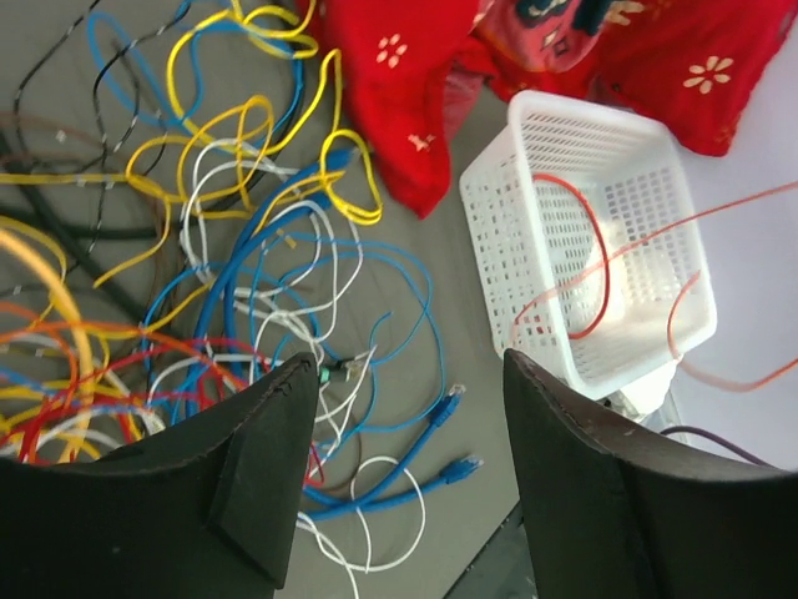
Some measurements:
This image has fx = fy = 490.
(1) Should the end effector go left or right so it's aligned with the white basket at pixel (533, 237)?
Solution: Right.
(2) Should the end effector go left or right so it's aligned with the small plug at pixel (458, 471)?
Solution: Right.
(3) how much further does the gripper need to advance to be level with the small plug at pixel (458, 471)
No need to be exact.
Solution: Approximately 7 cm.
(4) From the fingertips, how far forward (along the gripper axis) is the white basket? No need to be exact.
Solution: Approximately 20 cm.
